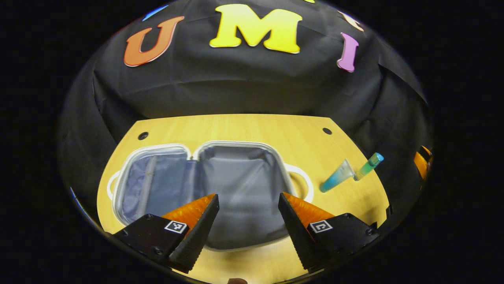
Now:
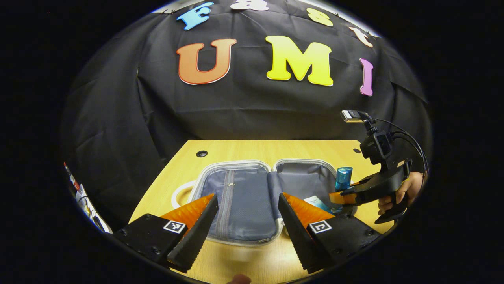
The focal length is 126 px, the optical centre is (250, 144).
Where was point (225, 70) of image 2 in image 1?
[166, 45]
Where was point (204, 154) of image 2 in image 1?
[145, 136]
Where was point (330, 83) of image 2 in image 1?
[296, 50]
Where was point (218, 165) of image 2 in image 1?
[144, 150]
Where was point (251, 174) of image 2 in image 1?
[172, 161]
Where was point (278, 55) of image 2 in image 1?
[227, 21]
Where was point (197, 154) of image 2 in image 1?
[139, 137]
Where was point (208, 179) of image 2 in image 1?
[133, 167]
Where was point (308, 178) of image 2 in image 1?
[247, 166]
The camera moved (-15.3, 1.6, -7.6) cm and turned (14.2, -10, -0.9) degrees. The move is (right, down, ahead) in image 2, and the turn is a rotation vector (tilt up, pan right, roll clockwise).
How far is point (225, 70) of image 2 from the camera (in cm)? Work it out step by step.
In image 1: (166, 45)
Lens distortion: too large to triangulate
Depth ~ 48.9 cm
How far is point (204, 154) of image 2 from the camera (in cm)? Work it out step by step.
In image 1: (145, 136)
Lens distortion: too large to triangulate
Depth ~ 53.7 cm
